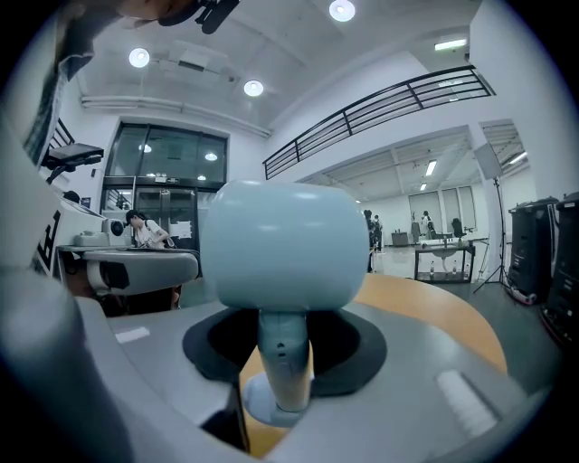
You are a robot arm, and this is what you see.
(1) nearer the camera? the spot at pixel 256,108 or the spot at pixel 399,147
Format: JSON
Solution: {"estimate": "spot at pixel 399,147"}
(2) Tell me the distance between the camera and the spot at pixel 410,254. (Unit: metres) Format: JSON
Solution: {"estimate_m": 3.11}
(3) What's the 3D distance the spot at pixel 410,254 to the spot at pixel 192,200, in metres? Format: JSON
Solution: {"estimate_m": 6.01}
(4) distance from camera to the spot at pixel 269,128, in metres? Format: JSON
Solution: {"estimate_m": 3.76}
